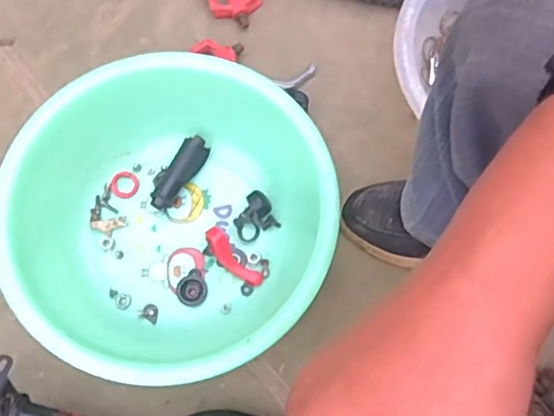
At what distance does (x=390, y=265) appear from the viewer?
71.7cm

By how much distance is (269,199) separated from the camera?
737 millimetres

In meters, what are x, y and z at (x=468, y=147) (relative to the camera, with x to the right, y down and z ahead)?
(0.106, -0.034, 0.327)

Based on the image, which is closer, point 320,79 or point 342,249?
point 342,249

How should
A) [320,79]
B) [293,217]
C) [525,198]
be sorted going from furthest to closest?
[320,79] → [293,217] → [525,198]

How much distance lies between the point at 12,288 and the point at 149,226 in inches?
7.50

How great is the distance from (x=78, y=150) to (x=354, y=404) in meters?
0.599

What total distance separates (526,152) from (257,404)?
1.752ft

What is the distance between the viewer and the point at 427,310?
0.191m

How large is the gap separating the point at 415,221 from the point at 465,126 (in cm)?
32.0

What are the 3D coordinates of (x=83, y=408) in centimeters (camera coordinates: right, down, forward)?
(-21.7, 22.5, 66.2)

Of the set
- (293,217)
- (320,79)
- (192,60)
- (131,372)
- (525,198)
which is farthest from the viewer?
(320,79)

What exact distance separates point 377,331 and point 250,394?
506 millimetres

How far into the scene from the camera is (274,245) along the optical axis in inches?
28.54

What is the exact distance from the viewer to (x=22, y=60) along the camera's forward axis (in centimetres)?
79.8

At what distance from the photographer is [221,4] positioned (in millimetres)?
817

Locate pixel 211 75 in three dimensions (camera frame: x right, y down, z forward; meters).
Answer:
(-0.073, -0.149, 0.666)

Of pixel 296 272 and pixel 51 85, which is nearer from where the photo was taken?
pixel 296 272

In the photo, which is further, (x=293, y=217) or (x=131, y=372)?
(x=293, y=217)

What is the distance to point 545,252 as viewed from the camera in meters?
0.190

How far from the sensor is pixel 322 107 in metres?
0.802

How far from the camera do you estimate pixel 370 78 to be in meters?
0.811

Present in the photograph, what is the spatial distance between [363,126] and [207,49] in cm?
23.2
